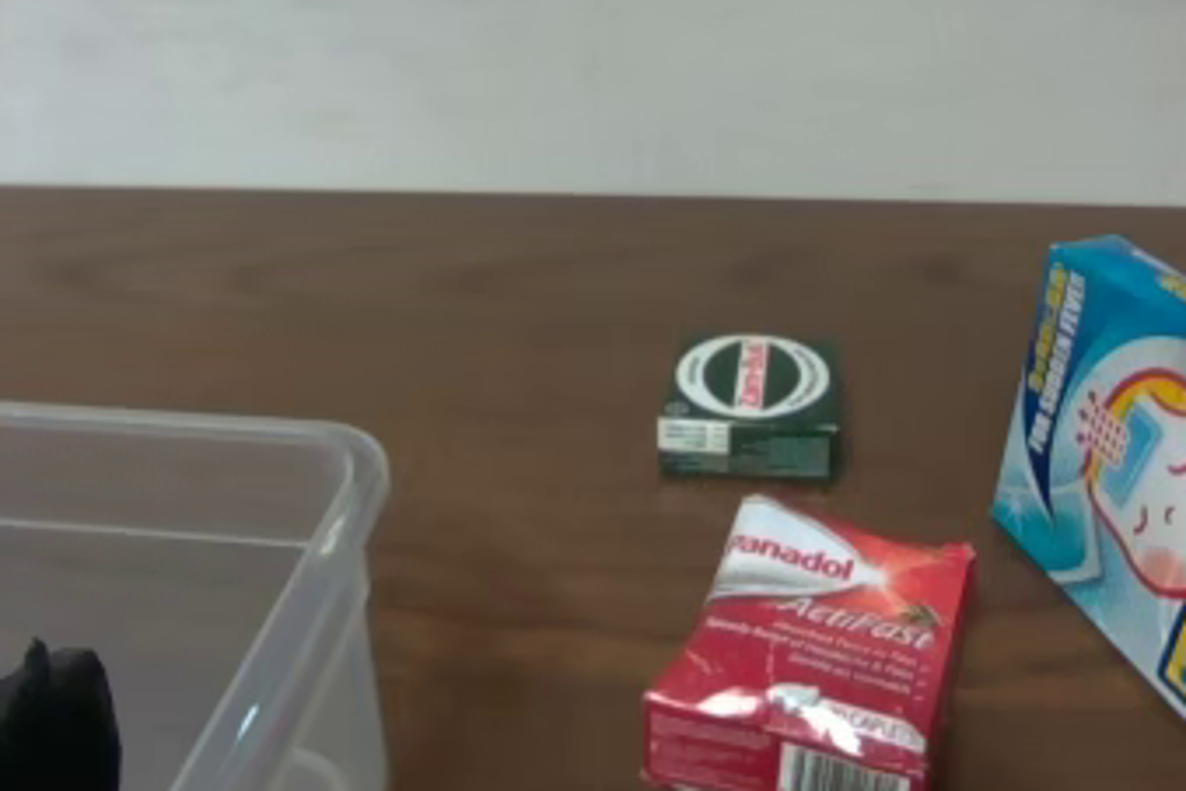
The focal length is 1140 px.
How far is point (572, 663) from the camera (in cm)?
32.9
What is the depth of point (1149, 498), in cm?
30.8
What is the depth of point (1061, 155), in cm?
59.2
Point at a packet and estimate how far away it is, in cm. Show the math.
Pixel: (799, 691)
Edge pixels: (686, 641), (942, 702)
Apparent size = sqrt((942 - 686)^2 + (702 - 641)^2) = 263 px
True size ≈ 6.3 cm
Depth = focal length * true size / apparent size = 1140 * 6.3 / 263 = 27.3 cm
